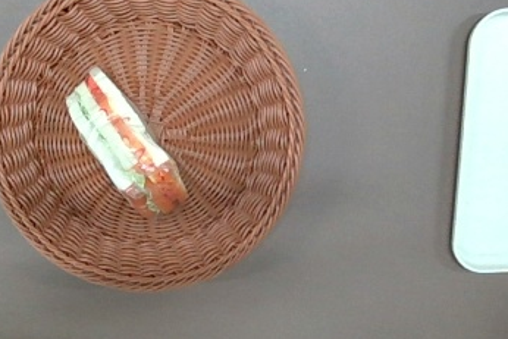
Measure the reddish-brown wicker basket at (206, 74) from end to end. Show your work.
Actual size: about 28.9 cm
Opposite edges: (30, 16), (256, 242)
Apparent size = sqrt((256 - 30)^2 + (242 - 16)^2) = 320 px
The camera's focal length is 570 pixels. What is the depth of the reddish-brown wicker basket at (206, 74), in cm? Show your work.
Depth = focal length * actual size / apparent size = 570 * 28.9 / 320 = 51.5 cm
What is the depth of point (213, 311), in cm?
61.4
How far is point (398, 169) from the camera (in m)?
0.582
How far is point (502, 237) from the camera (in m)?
0.594
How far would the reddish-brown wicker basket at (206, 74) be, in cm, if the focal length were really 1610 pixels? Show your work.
Depth = focal length * actual size / apparent size = 1610 * 28.9 / 320 = 145.4 cm
